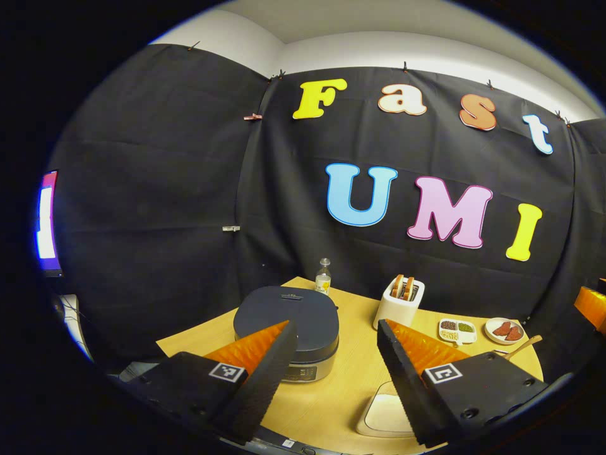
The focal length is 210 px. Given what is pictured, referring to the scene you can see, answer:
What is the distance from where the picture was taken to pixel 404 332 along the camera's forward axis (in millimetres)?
106

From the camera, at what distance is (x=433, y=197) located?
2.322 feet

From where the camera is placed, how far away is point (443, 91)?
57.9 centimetres

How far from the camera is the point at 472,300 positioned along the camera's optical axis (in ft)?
2.09

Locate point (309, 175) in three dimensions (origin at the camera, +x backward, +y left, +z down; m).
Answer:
(-0.995, -0.027, -0.296)

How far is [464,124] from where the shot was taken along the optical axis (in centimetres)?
57.3

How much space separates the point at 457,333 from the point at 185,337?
0.92 metres

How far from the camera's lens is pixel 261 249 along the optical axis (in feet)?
3.86

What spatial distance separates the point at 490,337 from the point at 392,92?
51.55 inches

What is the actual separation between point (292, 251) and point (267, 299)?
602 millimetres

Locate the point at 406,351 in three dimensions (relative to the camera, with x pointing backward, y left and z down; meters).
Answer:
(-0.083, -0.055, 0.081)

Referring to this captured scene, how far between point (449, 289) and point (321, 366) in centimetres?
73.0

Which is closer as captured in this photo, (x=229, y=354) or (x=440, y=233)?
(x=229, y=354)

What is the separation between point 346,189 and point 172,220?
858mm

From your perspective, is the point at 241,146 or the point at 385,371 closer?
the point at 385,371

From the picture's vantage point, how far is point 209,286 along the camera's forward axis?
103.5cm

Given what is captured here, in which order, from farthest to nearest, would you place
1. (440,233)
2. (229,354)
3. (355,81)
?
(355,81) → (440,233) → (229,354)

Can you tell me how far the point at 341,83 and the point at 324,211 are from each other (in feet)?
2.74

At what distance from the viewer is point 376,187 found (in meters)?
0.83

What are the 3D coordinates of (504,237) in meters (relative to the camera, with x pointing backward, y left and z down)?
(-0.545, -0.858, 0.042)

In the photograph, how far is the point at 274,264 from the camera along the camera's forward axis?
1.14 m

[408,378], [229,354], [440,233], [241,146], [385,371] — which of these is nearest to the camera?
[408,378]

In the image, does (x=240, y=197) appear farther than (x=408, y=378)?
Yes
